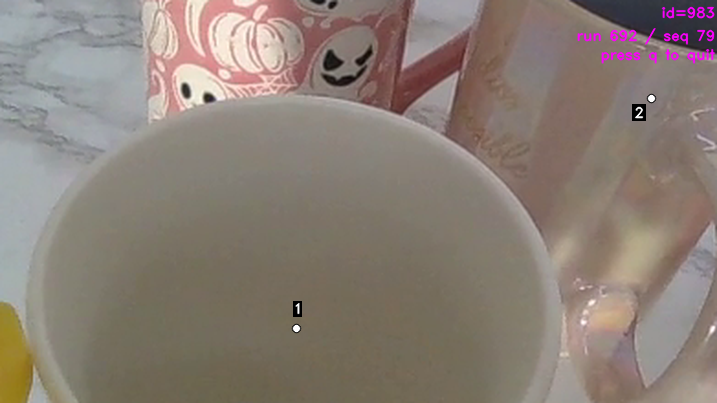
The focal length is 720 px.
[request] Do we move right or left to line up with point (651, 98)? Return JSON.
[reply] {"estimate": "right"}
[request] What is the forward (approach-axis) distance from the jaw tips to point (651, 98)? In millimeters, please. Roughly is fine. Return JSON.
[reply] {"estimate_mm": 75}
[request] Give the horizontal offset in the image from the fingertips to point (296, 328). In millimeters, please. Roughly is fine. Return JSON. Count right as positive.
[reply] {"right_mm": -20}
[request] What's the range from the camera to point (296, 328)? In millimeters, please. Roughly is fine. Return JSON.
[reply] {"estimate_mm": 153}
